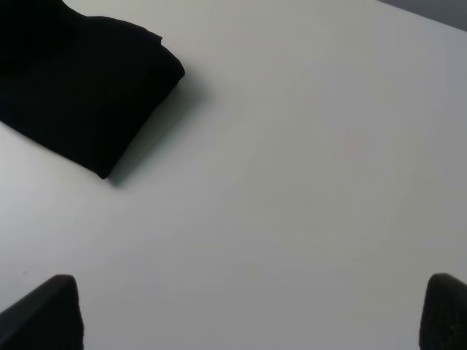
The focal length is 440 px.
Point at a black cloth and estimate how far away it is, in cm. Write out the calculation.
Pixel: (85, 79)
Edges: (35, 140), (102, 17)
Span in pixels = √((102 - 35)² + (140 - 17)²) = 140 px
Real span ≈ 15.5 cm
Distance from the camera = focal length × real span / span in pixels = 440 × 15.5 / 140 = 48.7 cm
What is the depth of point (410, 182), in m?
0.45
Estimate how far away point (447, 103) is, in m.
0.49
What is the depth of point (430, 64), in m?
0.52
